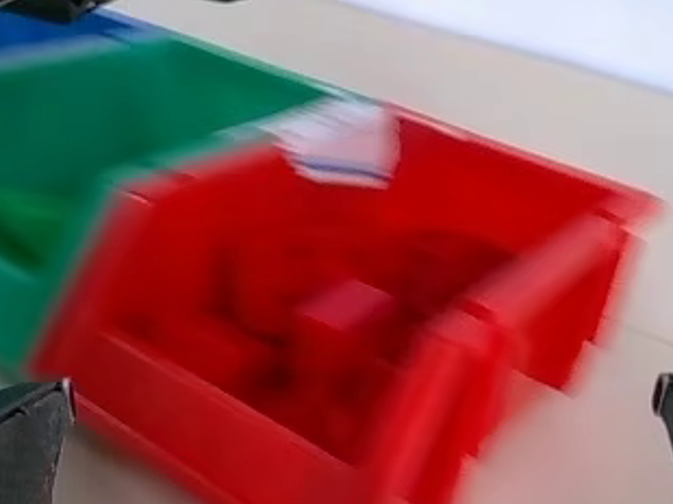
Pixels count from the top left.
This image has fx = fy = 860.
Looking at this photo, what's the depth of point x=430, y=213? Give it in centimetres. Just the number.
34.9
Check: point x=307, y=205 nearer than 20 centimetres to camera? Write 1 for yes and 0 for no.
0
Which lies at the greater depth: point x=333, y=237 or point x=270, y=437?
point x=333, y=237
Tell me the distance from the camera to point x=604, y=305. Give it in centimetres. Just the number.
29.3
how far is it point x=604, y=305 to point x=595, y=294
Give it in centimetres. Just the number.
0.5
